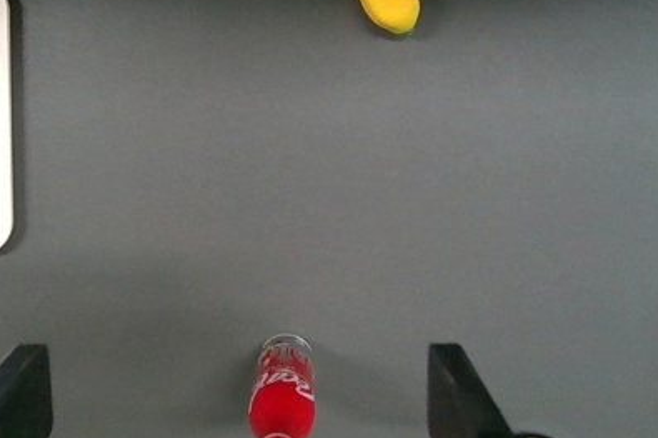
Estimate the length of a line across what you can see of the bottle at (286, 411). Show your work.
Real span ≈ 5.1 cm
Edge pixels: (249, 411), (315, 411)
Span in pixels = 315 − 249 = 66 px
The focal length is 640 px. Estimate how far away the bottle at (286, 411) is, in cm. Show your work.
Depth = focal length × real span ÷ span in pixels = 640 × 5.1 ÷ 66 = 49.5 cm
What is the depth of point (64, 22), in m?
0.61
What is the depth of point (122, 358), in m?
0.62
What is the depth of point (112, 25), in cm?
60.4
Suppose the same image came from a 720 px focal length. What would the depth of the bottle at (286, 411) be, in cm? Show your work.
Depth = focal length × real span ÷ span in pixels = 720 × 5.1 ÷ 66 = 55.6 cm
